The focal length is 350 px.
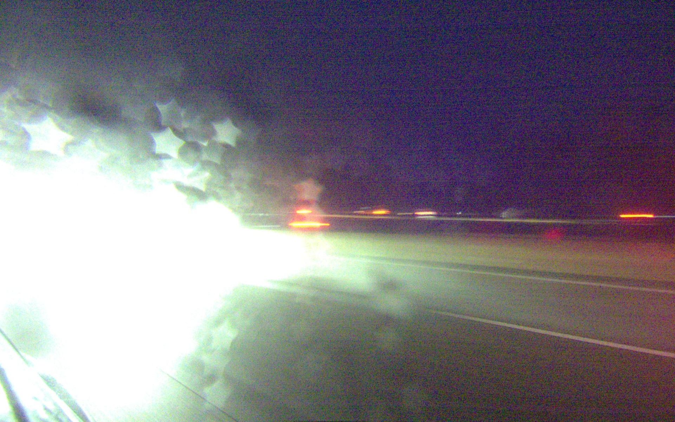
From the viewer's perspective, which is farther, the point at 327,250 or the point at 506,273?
the point at 327,250

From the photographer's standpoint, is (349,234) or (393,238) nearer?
(393,238)

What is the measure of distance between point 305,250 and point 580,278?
924 cm

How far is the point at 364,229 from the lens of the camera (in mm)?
15669

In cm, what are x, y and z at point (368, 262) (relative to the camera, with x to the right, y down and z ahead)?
(122, 170, 1164)

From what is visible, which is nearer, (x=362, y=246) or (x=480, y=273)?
(x=480, y=273)

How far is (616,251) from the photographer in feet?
26.2

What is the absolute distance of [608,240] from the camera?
8111 millimetres

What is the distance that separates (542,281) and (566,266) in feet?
2.42

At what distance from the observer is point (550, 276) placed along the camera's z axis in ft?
25.7

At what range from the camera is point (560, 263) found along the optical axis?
28.2 feet

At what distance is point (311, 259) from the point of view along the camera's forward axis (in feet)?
46.6

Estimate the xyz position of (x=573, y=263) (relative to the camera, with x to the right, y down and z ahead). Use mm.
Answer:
(5817, 1250, 8442)

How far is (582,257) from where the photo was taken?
8418 mm

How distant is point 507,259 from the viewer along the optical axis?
9.46m

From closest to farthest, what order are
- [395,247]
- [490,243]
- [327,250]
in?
[490,243]
[395,247]
[327,250]

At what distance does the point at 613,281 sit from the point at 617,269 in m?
0.51

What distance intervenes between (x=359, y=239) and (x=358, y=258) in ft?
3.11

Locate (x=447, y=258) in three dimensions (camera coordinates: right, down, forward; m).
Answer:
(3.44, 1.42, 10.53)

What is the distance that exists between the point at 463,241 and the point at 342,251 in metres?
4.54

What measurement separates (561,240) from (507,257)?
1328mm

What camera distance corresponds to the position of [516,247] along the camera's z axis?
369 inches

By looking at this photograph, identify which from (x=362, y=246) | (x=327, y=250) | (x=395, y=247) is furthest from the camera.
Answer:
(x=327, y=250)
